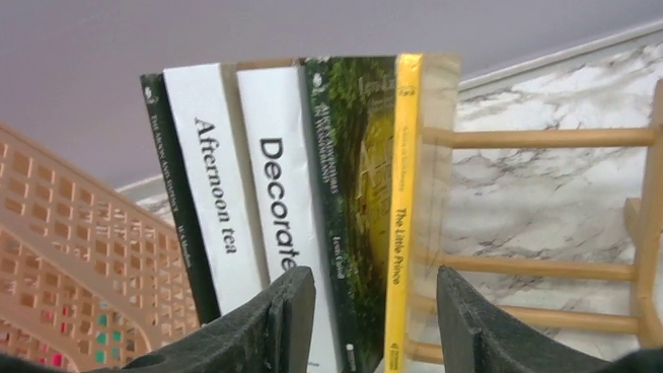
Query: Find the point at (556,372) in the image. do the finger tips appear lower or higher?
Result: Higher.
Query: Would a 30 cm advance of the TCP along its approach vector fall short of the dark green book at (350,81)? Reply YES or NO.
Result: NO.
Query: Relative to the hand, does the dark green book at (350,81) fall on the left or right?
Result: Left.
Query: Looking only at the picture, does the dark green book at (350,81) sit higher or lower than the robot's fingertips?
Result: Higher.
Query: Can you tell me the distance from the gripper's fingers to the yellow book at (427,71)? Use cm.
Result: 13.0 cm.
